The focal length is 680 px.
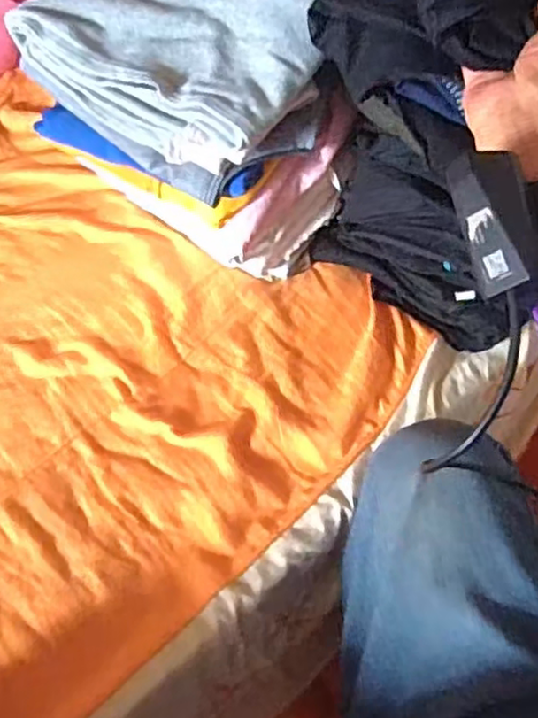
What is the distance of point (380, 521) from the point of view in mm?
461

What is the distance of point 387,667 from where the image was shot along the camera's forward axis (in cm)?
43.4

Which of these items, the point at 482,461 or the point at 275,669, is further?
the point at 275,669

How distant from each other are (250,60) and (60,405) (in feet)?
1.069

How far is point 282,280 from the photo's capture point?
64.0 centimetres

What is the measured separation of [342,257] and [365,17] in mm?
233

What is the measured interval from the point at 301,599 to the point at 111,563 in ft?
0.492

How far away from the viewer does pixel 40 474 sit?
1.863 ft

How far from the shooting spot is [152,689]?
0.482 metres

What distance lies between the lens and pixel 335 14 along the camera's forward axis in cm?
45.3

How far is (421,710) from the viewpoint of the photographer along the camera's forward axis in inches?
16.36

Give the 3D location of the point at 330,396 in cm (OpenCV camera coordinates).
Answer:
(5.3, 3.0, 57.0)

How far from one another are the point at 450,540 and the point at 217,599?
17.6 cm

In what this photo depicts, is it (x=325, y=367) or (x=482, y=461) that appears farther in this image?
(x=325, y=367)

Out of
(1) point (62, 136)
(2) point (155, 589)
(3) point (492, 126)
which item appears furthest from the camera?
(1) point (62, 136)

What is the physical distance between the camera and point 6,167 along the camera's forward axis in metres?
0.775

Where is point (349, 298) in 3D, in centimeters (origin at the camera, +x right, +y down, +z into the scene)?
(7.6, -5.6, 61.9)

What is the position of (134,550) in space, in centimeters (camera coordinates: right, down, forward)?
(-9.9, 14.3, 53.2)

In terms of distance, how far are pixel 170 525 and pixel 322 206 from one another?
12.10 inches

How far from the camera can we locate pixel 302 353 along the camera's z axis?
597 mm

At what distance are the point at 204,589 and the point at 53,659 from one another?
0.367 feet

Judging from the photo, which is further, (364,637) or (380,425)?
(380,425)

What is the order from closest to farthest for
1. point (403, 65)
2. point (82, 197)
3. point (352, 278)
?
point (403, 65), point (352, 278), point (82, 197)
